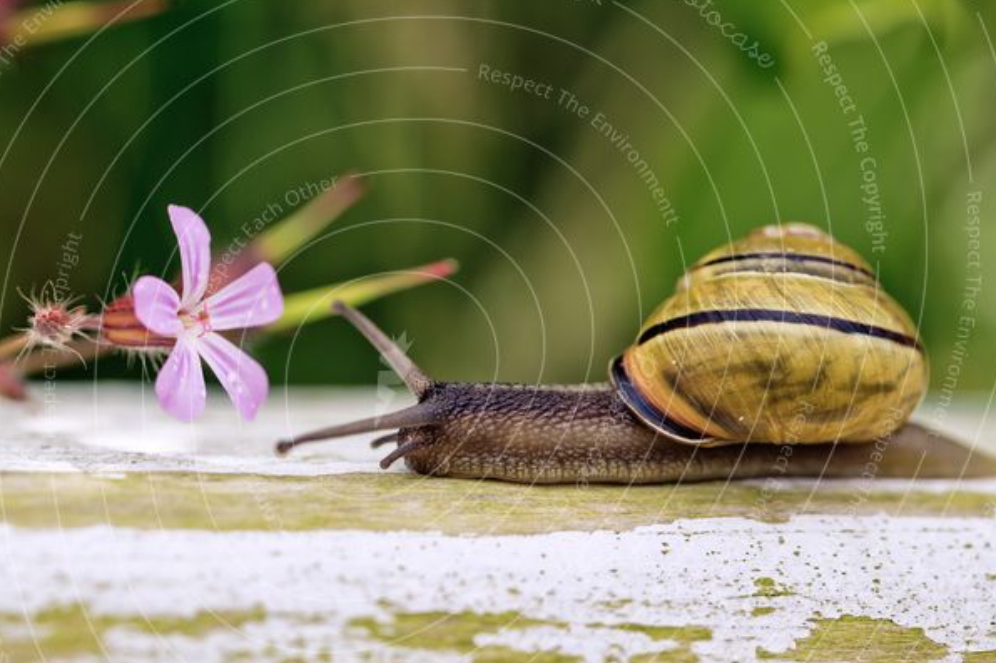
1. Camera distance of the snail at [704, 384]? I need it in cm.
13 cm
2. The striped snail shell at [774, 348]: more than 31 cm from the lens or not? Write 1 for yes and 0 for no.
0
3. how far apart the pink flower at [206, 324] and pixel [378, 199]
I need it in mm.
48 mm
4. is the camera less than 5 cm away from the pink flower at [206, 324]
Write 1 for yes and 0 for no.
0
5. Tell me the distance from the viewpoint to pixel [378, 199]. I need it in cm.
17 cm
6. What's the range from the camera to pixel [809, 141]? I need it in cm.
17 cm
